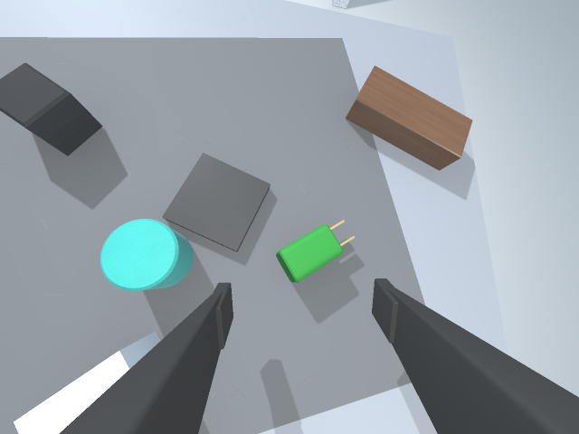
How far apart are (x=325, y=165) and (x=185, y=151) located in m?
0.106

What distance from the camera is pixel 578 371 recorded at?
1185 mm

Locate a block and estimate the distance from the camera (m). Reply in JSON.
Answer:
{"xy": [410, 119], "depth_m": 0.180}

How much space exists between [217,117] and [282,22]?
0.123 meters

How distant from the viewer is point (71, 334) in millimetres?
132

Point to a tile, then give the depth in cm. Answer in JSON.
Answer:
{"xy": [217, 202], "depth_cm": 15.6}

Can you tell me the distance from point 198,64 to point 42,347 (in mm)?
217

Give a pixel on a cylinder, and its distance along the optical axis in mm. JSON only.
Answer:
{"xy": [146, 256], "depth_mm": 117}

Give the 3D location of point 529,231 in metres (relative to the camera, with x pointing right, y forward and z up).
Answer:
(1.416, 1.365, -0.083)

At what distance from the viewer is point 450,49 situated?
0.803ft

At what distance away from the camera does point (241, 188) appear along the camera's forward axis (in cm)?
16.1

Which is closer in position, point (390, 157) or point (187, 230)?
point (187, 230)

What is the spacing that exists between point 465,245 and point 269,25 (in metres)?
0.258

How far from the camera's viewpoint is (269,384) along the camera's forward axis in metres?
0.140

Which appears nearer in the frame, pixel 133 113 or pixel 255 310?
pixel 255 310

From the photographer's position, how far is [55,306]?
0.134 m

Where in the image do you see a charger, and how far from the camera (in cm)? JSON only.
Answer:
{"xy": [310, 252], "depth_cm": 14.0}

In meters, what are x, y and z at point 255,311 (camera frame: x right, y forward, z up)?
(-0.022, 0.150, -0.061)

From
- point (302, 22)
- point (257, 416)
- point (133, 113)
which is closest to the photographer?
point (257, 416)

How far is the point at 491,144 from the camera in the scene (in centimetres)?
149.6

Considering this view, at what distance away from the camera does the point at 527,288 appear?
49.75 inches
